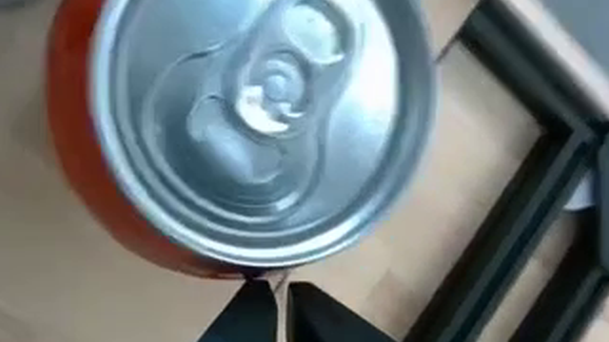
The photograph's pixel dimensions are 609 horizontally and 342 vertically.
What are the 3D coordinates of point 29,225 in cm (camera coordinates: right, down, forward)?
(-8.9, 1.7, 19.1)

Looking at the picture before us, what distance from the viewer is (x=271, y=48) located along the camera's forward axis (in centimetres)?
9.4

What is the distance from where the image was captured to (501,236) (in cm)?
30.4

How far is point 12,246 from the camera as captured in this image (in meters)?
0.19

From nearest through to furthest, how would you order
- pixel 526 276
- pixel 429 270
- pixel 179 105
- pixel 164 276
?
1. pixel 179 105
2. pixel 164 276
3. pixel 429 270
4. pixel 526 276

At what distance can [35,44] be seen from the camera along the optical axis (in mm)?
188

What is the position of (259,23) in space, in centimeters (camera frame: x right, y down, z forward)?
(-0.7, -2.2, 9.3)

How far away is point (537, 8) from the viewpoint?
0.32m

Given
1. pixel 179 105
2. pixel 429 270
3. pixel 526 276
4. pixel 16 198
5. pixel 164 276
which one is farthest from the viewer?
pixel 526 276

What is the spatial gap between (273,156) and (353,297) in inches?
8.07

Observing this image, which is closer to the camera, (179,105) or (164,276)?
(179,105)

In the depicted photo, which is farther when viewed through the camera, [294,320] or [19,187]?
[19,187]

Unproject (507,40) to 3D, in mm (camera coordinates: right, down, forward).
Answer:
(91, -59, 297)

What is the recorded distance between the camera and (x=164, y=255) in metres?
0.10

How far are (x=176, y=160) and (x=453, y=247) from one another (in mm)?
242

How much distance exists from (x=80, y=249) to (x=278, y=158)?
127mm

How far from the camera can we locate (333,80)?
0.10 meters

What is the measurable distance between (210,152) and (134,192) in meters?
0.01

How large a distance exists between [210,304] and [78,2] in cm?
14.6

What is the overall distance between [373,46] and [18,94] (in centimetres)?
13.2

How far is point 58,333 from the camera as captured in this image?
0.780ft

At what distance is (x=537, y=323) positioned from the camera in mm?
324

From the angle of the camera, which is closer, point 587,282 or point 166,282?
point 166,282
